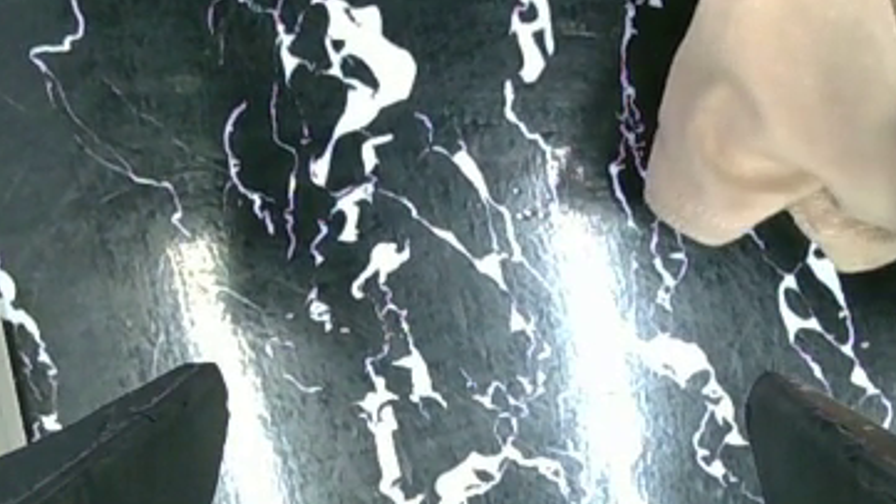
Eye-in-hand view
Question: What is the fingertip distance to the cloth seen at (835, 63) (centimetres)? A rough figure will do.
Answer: 18

